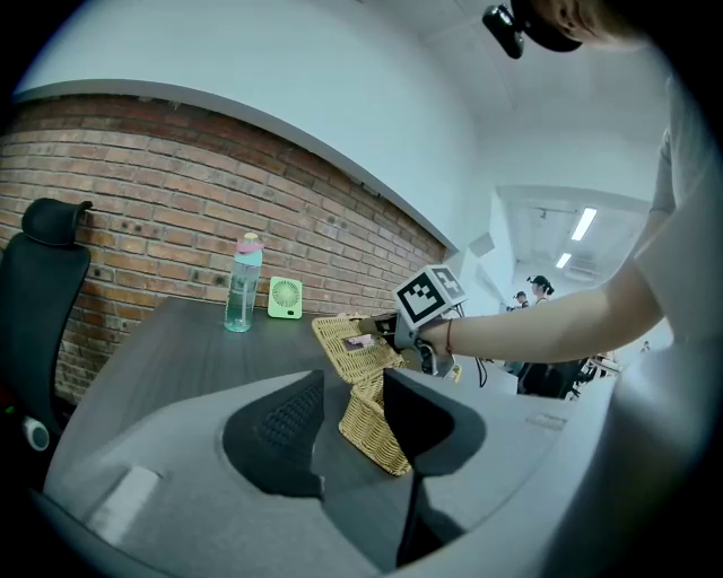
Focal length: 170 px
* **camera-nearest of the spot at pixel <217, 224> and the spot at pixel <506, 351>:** the spot at pixel <506, 351>
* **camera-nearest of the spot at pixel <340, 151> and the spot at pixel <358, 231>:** the spot at pixel <340, 151>
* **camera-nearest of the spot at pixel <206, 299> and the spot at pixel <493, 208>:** the spot at pixel <206, 299>
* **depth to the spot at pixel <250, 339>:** 40.9 cm
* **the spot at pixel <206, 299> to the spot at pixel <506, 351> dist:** 82.9 cm
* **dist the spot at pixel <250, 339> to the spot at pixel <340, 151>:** 71.4 cm
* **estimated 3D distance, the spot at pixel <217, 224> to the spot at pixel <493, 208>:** 186.8 cm
